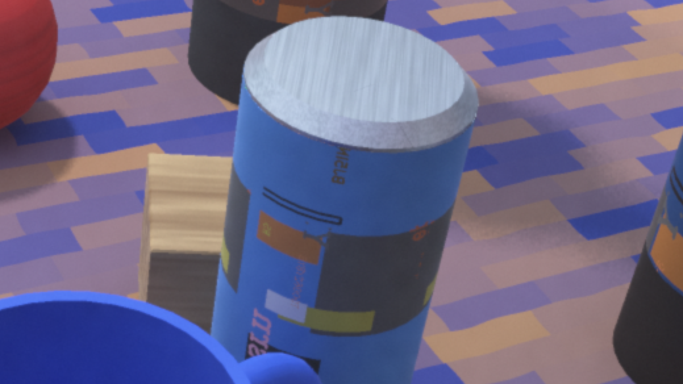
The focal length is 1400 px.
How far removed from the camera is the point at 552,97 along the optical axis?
58.4cm

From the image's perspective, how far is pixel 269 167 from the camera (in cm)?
30.5

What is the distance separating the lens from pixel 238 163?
31.7 centimetres

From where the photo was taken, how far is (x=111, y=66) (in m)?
0.55

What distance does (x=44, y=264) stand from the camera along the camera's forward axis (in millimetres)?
448

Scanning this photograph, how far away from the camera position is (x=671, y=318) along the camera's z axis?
42.5 centimetres

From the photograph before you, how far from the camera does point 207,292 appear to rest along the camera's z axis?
0.40m

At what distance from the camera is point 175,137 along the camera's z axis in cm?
51.9

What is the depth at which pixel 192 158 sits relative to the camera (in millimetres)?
425
